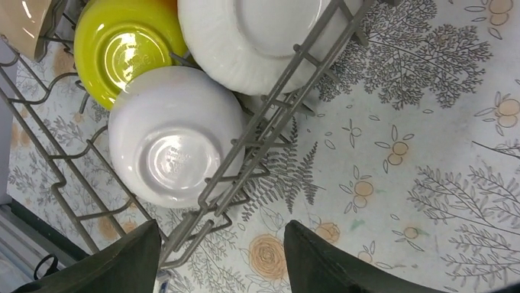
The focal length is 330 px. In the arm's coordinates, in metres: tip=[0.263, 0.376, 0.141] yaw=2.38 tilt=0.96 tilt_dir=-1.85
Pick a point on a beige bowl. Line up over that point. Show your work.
Beige bowl: at (23, 19)
Going straight down, the gripper lands at: (318, 201)
Error right in the image ~ -0.262 m
Error up in the image ~ 0.173 m
Image right, in the arm's axes = (cos(yaw), sin(yaw)) = (cos(2.38), sin(2.38)) = (-0.724, 0.690)
Image up, in the arm's axes = (-sin(yaw), cos(yaw)) = (-0.690, -0.724)
Move = error right * image right + error up * image up = -0.262 * (-0.724, 0.690) + 0.173 * (-0.690, -0.724) = (0.070, -0.306) m
Goal = tip + move = (0.263, 0.376) + (0.070, -0.306) = (0.333, 0.070) m
Length of the move = sqrt(0.070**2 + (-0.306)**2) = 0.314 m
Lined up before moving (within 0.02 m)? 0.314 >= 0.02, so no
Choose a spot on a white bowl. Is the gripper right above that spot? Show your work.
White bowl: at (176, 122)
Going straight down, the gripper lands at: (318, 201)
Error right in the image ~ -0.062 m
Error up in the image ~ 0.056 m
Image right, in the arm's axes = (cos(yaw), sin(yaw)) = (cos(2.38), sin(2.38)) = (-0.724, 0.690)
Image up, in the arm's axes = (-sin(yaw), cos(yaw)) = (-0.690, -0.724)
Move = error right * image right + error up * image up = -0.062 * (-0.724, 0.690) + 0.056 * (-0.690, -0.724) = (0.006, -0.083) m
Goal = tip + move = (0.263, 0.376) + (0.006, -0.083) = (0.269, 0.293) m
Length of the move = sqrt(0.006**2 + (-0.083)**2) = 0.083 m
Lined up (within 0.02 m)? 0.083 >= 0.02, so no
